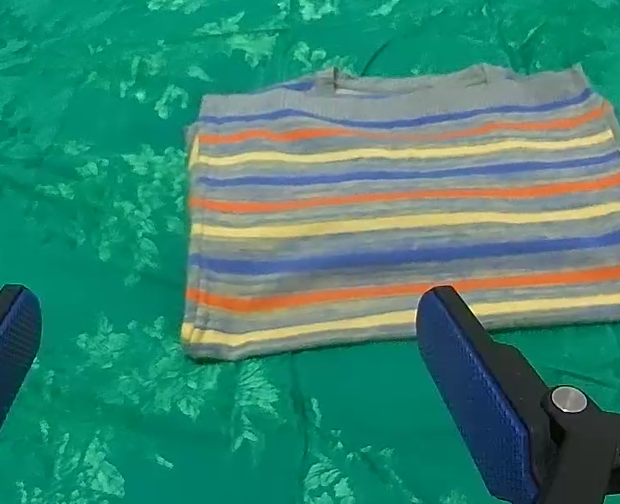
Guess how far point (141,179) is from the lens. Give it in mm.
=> That's 431 mm.
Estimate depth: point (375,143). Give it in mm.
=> Roughly 421 mm.
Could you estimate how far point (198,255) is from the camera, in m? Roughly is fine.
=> I'd estimate 0.37 m.
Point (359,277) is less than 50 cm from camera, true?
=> Yep.
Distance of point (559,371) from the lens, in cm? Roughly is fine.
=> Somewhere near 32 cm.
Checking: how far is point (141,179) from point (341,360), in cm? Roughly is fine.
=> Roughly 23 cm in a straight line.
